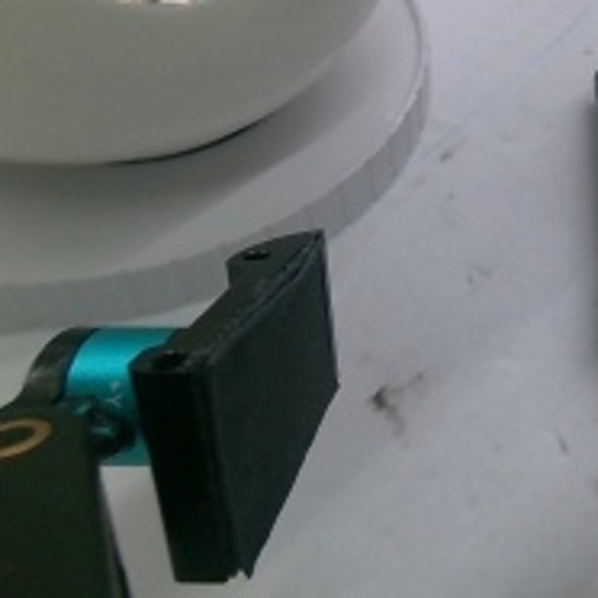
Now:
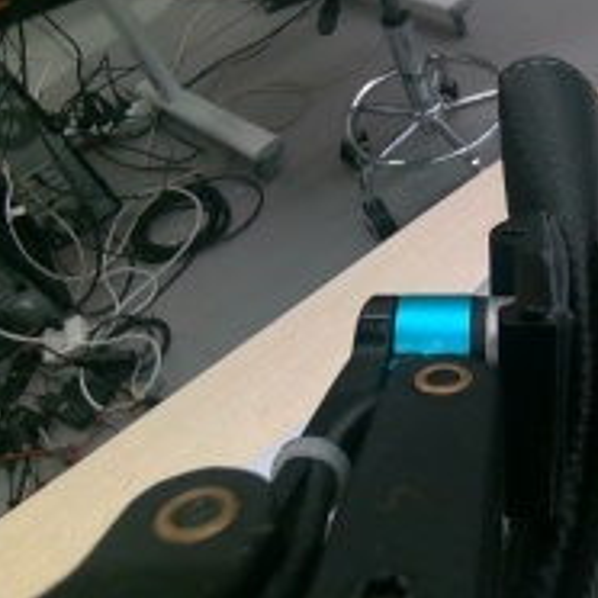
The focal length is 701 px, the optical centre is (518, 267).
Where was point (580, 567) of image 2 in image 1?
moved
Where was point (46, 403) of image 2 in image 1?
out of view
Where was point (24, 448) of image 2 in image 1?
out of view
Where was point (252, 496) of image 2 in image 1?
on the gripper
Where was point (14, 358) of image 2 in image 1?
out of view
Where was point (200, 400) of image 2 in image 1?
out of view
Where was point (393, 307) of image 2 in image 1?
on the gripper
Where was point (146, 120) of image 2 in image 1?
out of view
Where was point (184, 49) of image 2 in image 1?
out of view
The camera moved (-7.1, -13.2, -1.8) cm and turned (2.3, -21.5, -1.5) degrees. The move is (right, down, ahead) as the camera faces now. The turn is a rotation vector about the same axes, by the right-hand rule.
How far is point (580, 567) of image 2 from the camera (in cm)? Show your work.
Same point in image 1: it moved, so can't triangulate
Estimated depth ≈ 8.8 cm
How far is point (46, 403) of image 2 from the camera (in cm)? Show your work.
Same point in image 1: out of view, so can't triangulate
Estimated depth ≈ 113.0 cm
